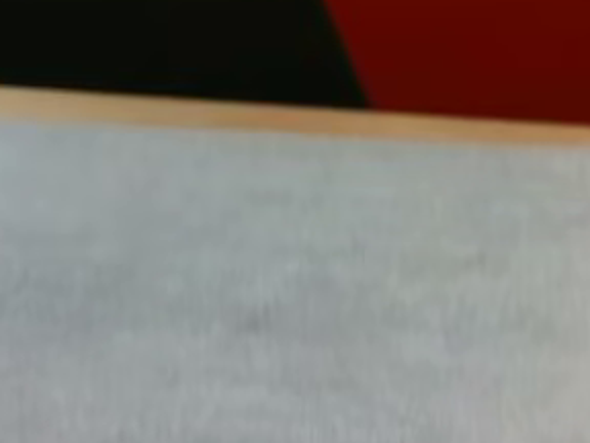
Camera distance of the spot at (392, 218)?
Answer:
Approximately 69.4 cm.
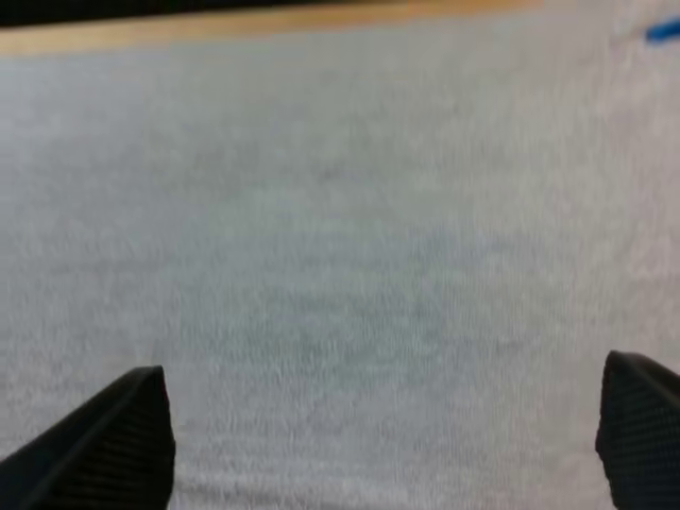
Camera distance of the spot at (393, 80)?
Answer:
Approximately 60.3 cm.
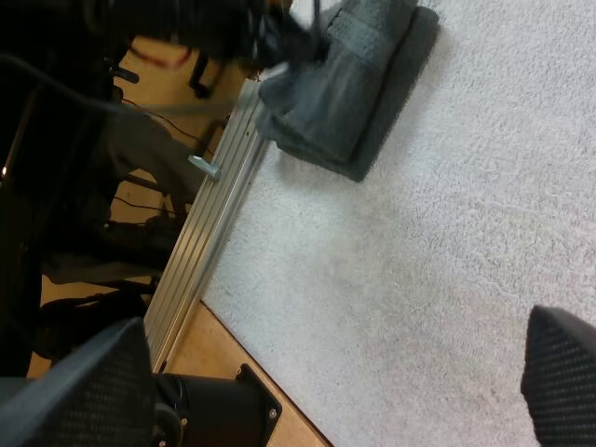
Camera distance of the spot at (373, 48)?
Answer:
Approximately 48.3 cm.
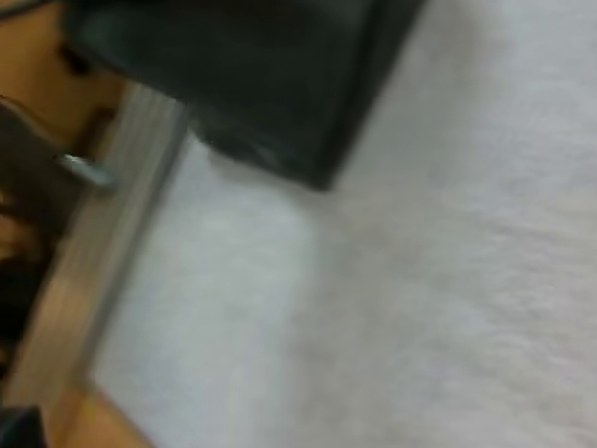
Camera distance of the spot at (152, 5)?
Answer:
Approximately 45.1 cm.
